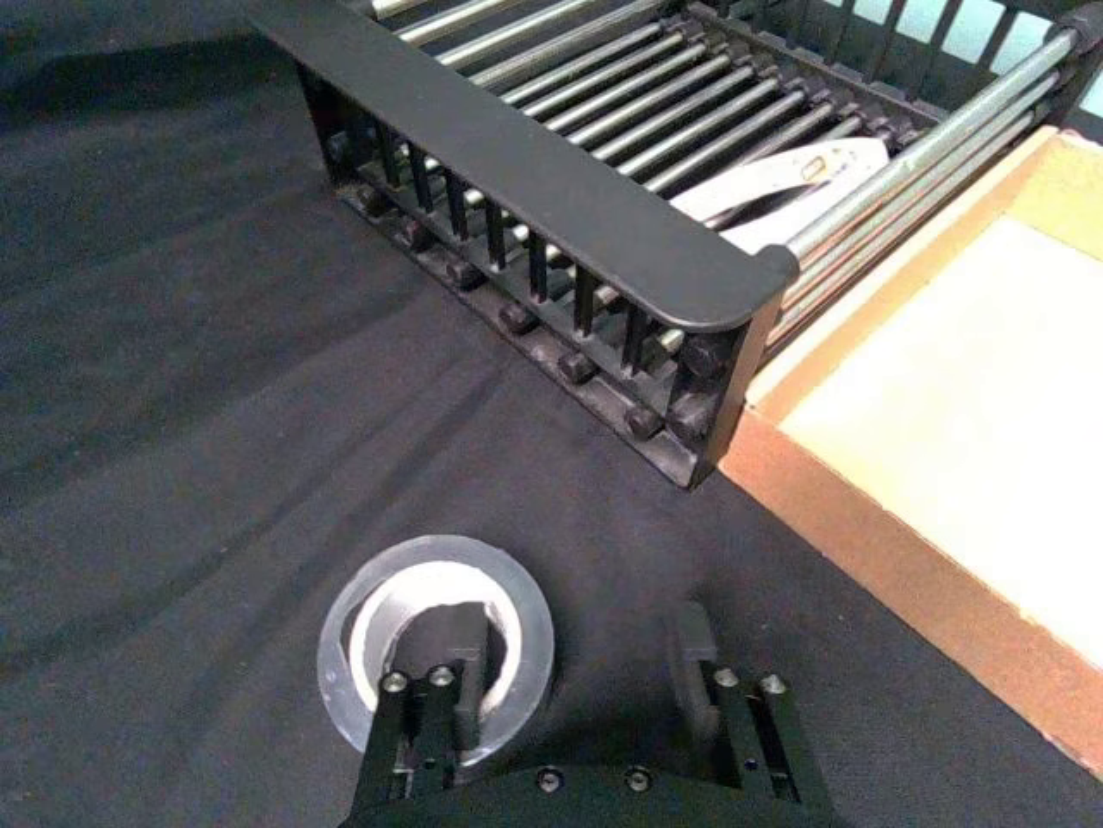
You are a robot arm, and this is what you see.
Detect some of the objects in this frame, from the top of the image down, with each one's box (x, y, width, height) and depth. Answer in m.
1. black metal rack: [252, 0, 851, 486], 0.181 m
2. cardboard box: [720, 128, 383, 650], 0.232 m
3. white plastic object: [670, 138, 219, 116], 0.243 m
4. clear tape roll: [317, 535, 238, 233], 0.175 m

